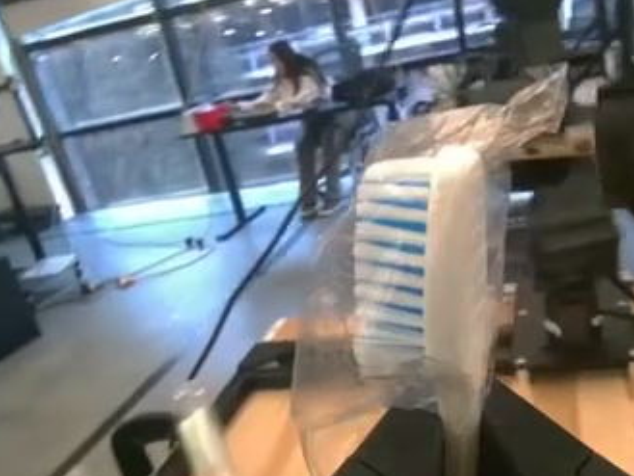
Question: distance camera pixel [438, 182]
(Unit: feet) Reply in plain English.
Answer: 0.3 ft from the camera.

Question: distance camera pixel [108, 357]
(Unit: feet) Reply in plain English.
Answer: 10.3 ft from the camera.

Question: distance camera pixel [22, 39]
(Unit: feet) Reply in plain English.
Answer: 17.1 ft from the camera.

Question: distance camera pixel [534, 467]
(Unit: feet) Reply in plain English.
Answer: 0.2 ft from the camera.

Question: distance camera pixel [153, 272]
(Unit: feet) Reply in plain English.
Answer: 14.1 ft from the camera.

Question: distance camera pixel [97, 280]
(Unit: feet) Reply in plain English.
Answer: 14.0 ft from the camera.

